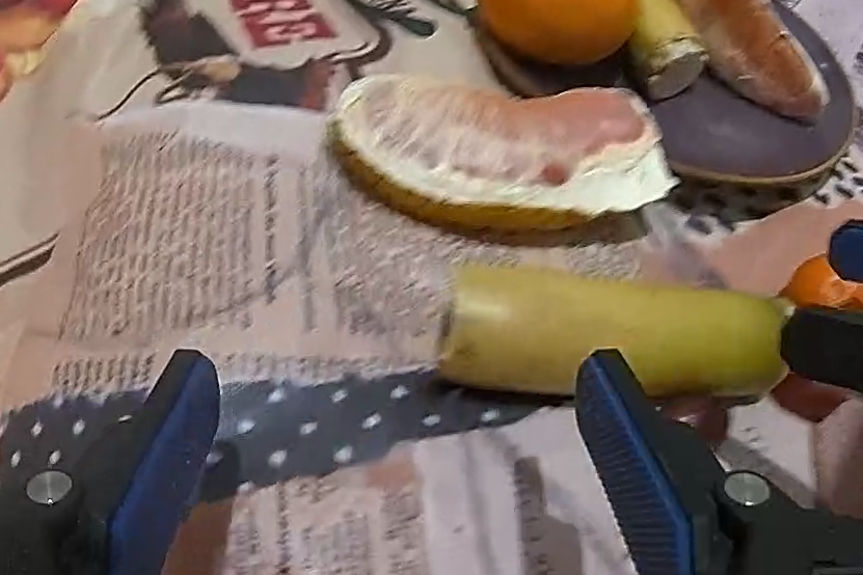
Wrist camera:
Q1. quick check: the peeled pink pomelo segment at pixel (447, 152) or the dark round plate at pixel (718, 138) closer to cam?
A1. the peeled pink pomelo segment

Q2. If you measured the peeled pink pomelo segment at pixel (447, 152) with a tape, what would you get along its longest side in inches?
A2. 4.5 inches

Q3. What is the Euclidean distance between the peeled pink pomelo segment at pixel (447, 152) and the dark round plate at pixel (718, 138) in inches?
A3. 5.1 inches

